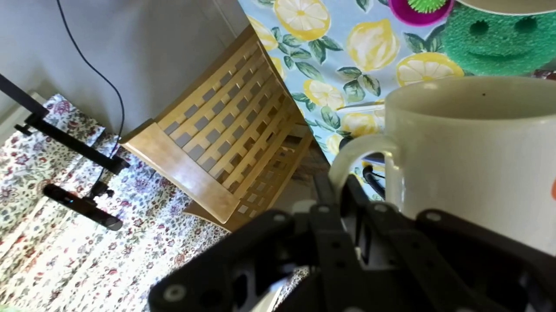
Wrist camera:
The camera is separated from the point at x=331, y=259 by 9.0cm.
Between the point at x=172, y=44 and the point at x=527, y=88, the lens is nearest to the point at x=527, y=88.
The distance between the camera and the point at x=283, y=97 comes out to 112.4cm.
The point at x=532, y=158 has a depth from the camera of 12.4cm.
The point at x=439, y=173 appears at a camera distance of 14.1cm.
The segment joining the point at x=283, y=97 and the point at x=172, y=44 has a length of 69.8cm.
